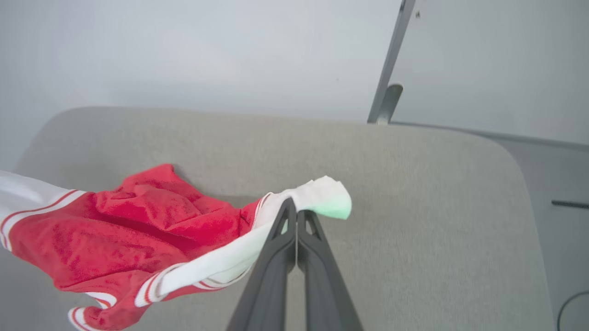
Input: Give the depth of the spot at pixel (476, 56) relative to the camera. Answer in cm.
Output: roughly 55.2 centimeters
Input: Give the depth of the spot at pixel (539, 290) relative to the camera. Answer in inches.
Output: roughly 12.1 inches
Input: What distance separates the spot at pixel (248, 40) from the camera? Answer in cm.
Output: roughly 51.1 centimeters
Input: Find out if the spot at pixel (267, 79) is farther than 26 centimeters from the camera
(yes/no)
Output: yes
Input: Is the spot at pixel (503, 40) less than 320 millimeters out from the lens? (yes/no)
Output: no
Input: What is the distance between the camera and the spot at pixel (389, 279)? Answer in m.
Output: roughly 0.315 meters
